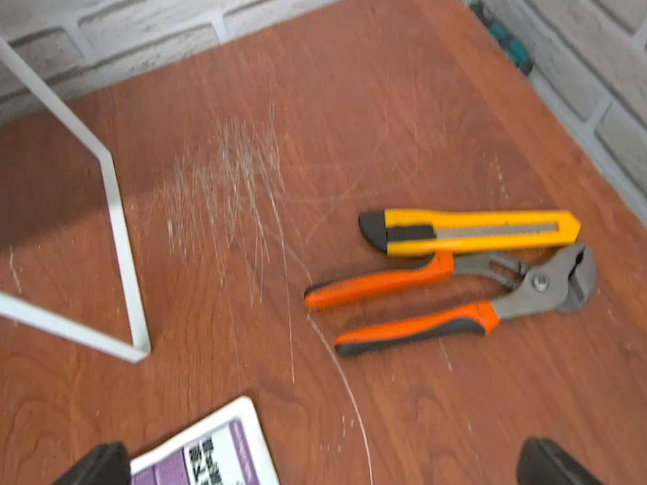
How much distance separates the camera from the point at column 24, row 407, in cm? Number only.
30.6
Pick the nearer of the point at column 639, row 119 and the point at column 630, row 438.
point at column 630, row 438
Relative to the point at column 192, row 461, how far back does the point at column 367, row 17 sit, in cm? Number only.
18.4
What is the depth value of the point at column 293, row 206, in cm? Number only.
35.3
How far does the point at column 641, row 115 sit from the point at column 639, row 119, in cm? Number only.
0.3
Find the distance between the point at column 641, row 115 and the camera. Measure in cm. Number only.
30.4
